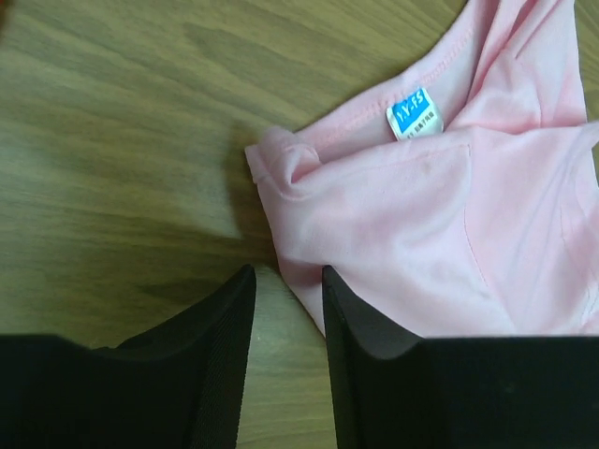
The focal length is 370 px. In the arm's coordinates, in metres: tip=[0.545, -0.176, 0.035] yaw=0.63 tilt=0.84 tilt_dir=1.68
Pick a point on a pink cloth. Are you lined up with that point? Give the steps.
Pink cloth: at (462, 229)
Where the gripper would land if it went straight down: (282, 272)
Error right in the image: about 0.102 m
Error up in the image: about 0.010 m
Image right, in the arm's axes = (cos(yaw), sin(yaw)) = (cos(0.63), sin(0.63)) = (0.808, 0.589)
Image up, in the arm's axes = (-sin(yaw), cos(yaw)) = (-0.589, 0.808)
Move = error right * image right + error up * image up = 0.102 * (0.808, 0.589) + 0.010 * (-0.589, 0.808) = (0.077, 0.068) m
New position = tip + move = (0.545, -0.176) + (0.077, 0.068) = (0.622, -0.108) m
Distance to move = sqrt(0.077^2 + 0.068^2) = 0.103 m
Lined up (within 0.02 m)? 0.103 >= 0.02, so no
